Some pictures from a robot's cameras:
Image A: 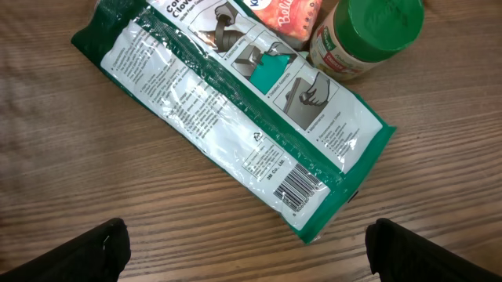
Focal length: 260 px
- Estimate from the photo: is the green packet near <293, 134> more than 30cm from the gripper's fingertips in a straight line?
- no
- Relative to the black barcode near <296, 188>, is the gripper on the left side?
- yes
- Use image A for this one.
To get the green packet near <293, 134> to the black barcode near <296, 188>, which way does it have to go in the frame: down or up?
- down
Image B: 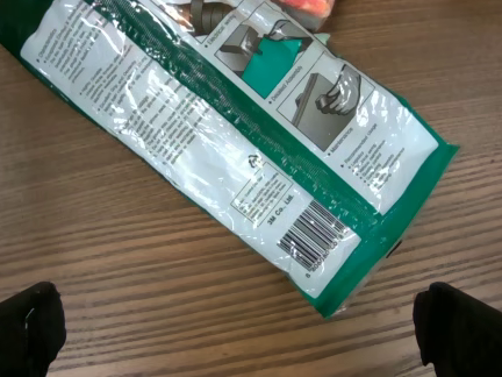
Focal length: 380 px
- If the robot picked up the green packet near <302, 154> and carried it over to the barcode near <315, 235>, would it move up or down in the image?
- down
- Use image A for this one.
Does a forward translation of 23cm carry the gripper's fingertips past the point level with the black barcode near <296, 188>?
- yes
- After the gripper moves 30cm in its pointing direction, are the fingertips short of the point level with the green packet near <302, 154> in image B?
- no
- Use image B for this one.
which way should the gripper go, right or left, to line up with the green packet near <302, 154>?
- right
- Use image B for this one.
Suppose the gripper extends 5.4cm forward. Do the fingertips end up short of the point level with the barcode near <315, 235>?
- yes
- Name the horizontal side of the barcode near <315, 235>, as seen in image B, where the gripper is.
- left
